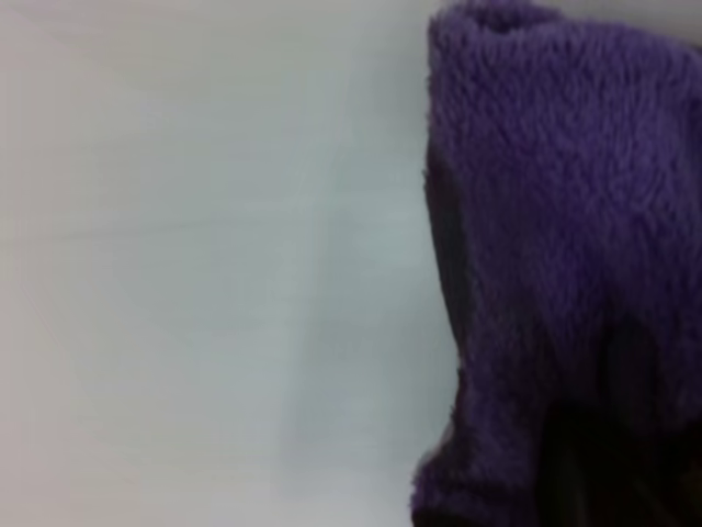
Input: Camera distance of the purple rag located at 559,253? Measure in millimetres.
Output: about 115 millimetres
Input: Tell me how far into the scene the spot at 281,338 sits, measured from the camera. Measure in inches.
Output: about 5.1 inches
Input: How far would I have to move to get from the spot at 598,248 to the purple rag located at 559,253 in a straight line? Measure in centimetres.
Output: about 0.6 centimetres
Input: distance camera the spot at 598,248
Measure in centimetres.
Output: about 11.3 centimetres
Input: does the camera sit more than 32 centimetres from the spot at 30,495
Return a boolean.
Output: false
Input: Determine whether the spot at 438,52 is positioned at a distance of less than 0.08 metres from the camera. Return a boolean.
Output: false
